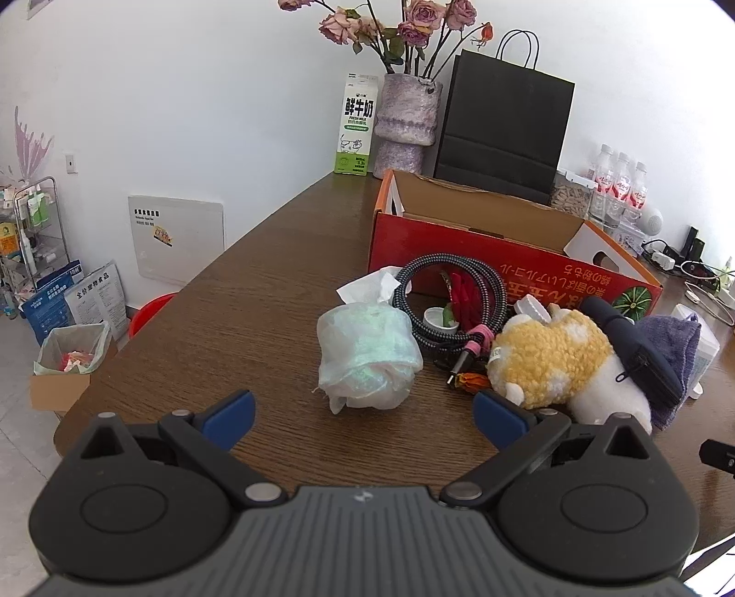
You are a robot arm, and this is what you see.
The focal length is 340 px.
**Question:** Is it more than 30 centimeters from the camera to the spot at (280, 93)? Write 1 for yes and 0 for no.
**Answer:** 1

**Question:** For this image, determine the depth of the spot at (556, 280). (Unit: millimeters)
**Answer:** 285 millimeters

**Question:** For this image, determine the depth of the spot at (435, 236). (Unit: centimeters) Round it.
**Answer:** 28 centimeters

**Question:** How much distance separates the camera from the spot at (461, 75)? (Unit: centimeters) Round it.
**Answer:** 55 centimeters

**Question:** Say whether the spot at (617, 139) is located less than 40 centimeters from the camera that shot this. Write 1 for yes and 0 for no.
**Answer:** 0

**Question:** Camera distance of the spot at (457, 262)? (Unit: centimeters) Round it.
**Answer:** 27 centimeters

